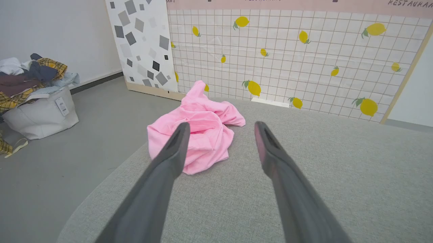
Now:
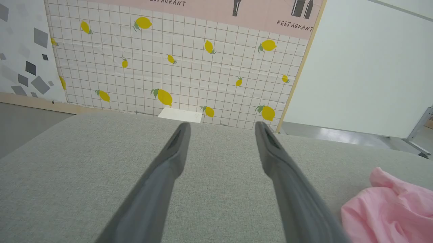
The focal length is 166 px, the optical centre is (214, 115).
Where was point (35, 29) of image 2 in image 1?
[160, 36]
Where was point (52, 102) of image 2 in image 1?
[168, 92]
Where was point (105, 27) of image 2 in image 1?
[210, 30]
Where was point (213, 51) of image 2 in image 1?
[307, 41]
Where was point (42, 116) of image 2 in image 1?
[161, 101]
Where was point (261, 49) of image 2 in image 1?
[365, 34]
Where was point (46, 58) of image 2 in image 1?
[167, 58]
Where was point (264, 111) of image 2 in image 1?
[363, 105]
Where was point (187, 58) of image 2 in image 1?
[279, 50]
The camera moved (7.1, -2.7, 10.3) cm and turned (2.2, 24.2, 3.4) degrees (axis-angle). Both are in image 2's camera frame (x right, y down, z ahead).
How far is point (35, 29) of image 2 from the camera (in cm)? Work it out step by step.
In image 1: (160, 36)
Lens distortion: too large to triangulate
Depth by eye ≈ 73.6 cm
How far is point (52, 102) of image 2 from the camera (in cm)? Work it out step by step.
In image 1: (168, 92)
Lens distortion: too large to triangulate
Depth by eye ≈ 92.8 cm
